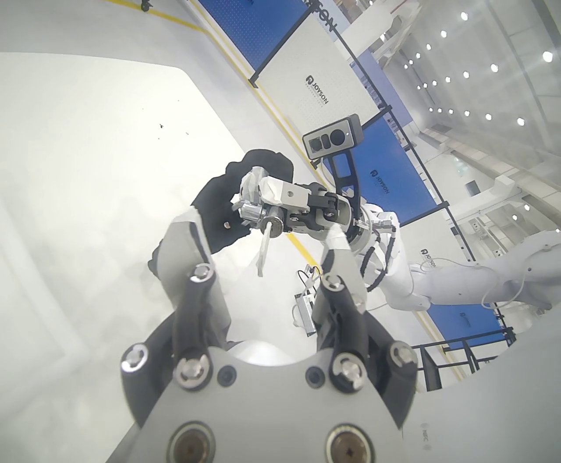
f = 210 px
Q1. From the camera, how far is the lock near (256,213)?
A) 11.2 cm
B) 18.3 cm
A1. B)

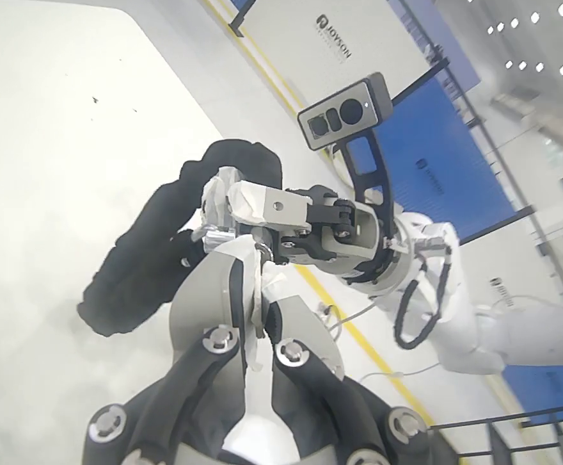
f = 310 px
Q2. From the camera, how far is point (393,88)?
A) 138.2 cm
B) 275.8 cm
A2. B)

